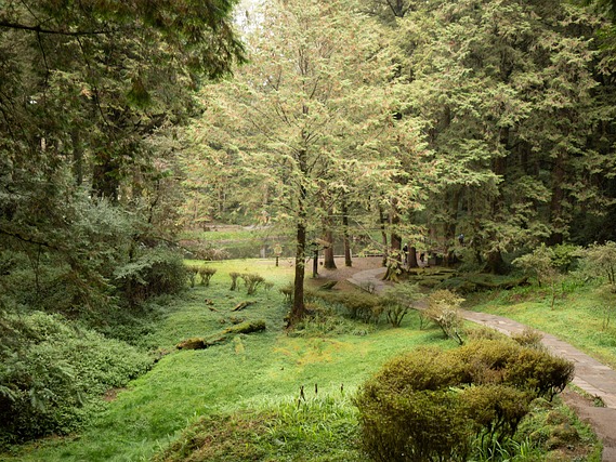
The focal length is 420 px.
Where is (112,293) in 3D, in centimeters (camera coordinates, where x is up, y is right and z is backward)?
(-203, -634, -1346)

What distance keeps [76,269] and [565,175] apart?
17330mm

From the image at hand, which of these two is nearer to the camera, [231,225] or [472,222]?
[472,222]

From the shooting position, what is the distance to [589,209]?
1717 centimetres

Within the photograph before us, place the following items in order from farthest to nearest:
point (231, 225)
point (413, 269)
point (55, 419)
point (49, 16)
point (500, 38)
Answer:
1. point (231, 225)
2. point (413, 269)
3. point (500, 38)
4. point (55, 419)
5. point (49, 16)

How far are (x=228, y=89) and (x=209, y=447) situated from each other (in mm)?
9900

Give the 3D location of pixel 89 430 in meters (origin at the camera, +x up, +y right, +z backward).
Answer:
(-3.40, -3.74, -7.11)

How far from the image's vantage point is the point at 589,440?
14.9 feet

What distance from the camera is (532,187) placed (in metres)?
16.7

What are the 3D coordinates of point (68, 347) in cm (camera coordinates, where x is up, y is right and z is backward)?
(-257, -527, -916)

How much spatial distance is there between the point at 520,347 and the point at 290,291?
36.7 ft

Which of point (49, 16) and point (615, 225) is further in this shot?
point (615, 225)

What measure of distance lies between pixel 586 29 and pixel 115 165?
19.0 m

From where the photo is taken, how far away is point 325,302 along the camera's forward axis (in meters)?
15.6

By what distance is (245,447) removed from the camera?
16.3ft

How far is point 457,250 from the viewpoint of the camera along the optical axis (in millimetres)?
17024

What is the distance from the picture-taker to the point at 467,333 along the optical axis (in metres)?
9.58

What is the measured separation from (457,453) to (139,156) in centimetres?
508

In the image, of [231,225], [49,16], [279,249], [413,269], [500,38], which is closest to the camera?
[49,16]

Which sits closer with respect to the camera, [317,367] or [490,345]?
[490,345]

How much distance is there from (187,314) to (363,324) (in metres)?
5.94

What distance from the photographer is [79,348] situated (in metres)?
9.48

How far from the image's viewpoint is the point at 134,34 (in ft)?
17.2
